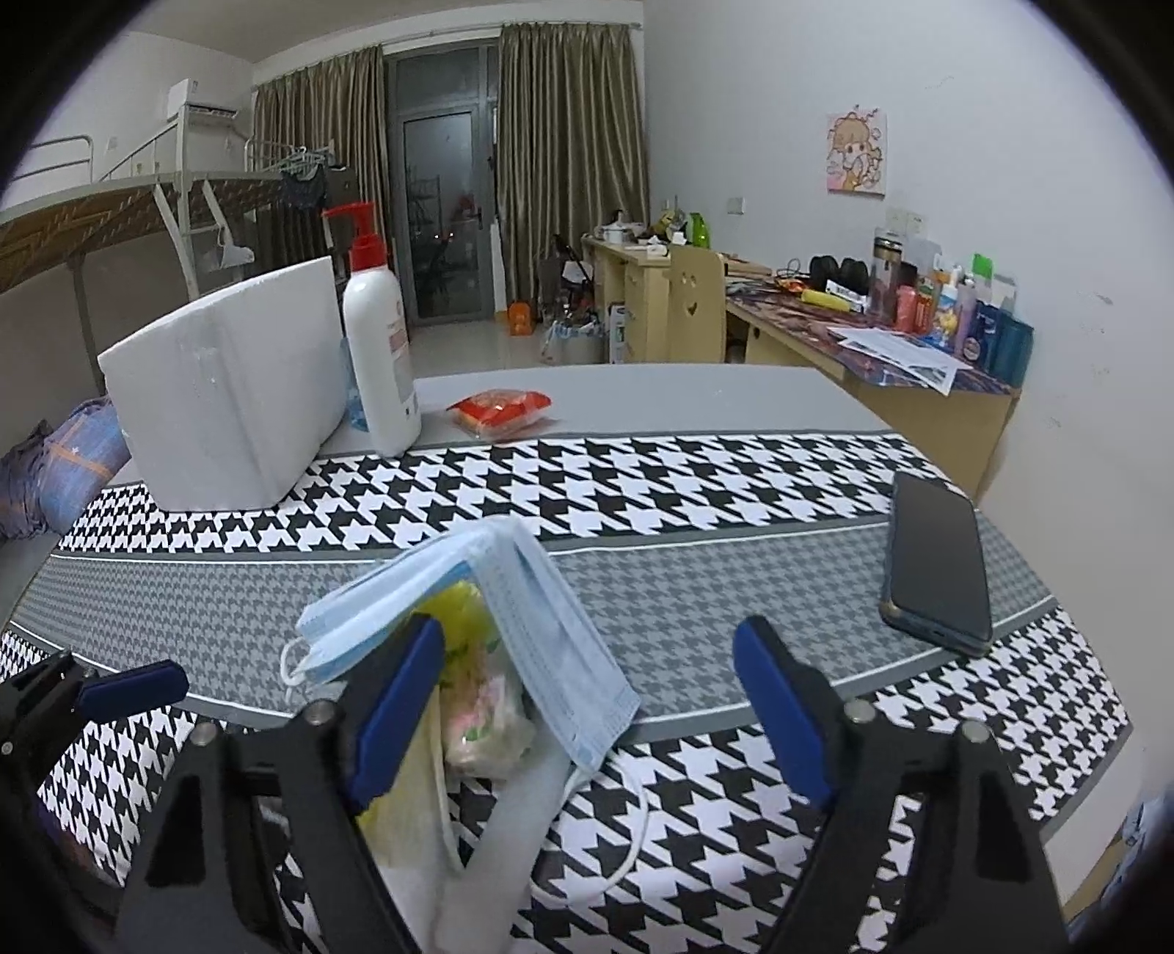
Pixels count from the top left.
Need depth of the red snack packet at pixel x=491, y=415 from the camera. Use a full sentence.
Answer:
Relative to the camera, the red snack packet at pixel x=491, y=415 sits at a depth of 34cm.
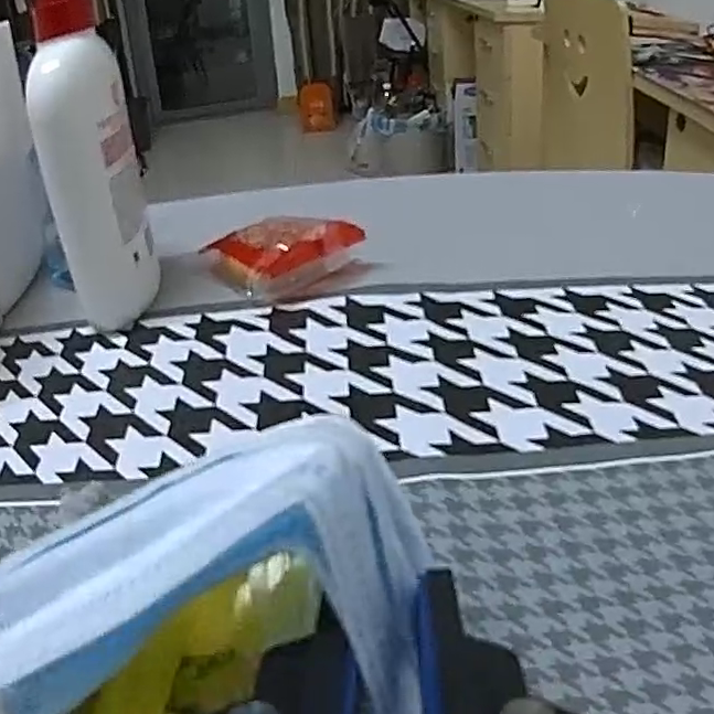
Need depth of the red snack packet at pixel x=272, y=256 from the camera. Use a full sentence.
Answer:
Relative to the camera, the red snack packet at pixel x=272, y=256 sits at a depth of 32cm.
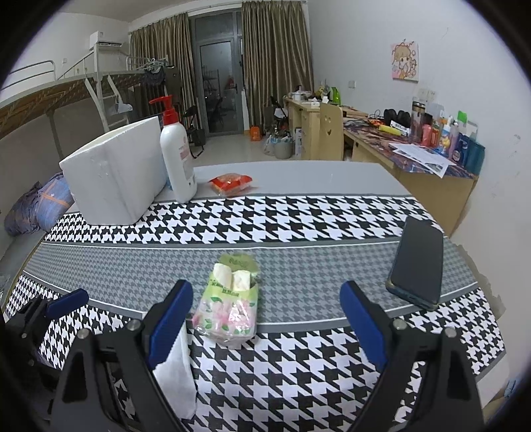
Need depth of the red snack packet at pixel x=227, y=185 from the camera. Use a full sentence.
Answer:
Relative to the camera, the red snack packet at pixel x=227, y=185 sits at a depth of 35cm.
